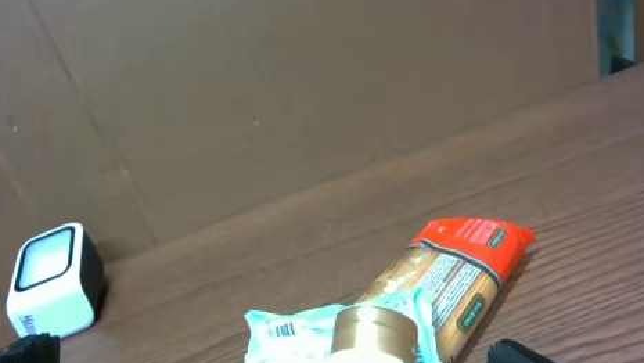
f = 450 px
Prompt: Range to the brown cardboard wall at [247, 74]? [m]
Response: 0.577

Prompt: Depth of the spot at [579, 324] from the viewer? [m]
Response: 0.314

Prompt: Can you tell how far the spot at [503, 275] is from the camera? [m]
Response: 0.351

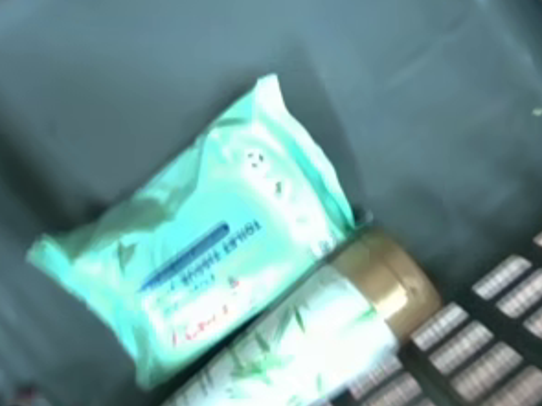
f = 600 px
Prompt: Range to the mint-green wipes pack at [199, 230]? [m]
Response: 0.250

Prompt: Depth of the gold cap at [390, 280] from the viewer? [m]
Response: 0.241

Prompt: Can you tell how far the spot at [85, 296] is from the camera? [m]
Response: 0.250

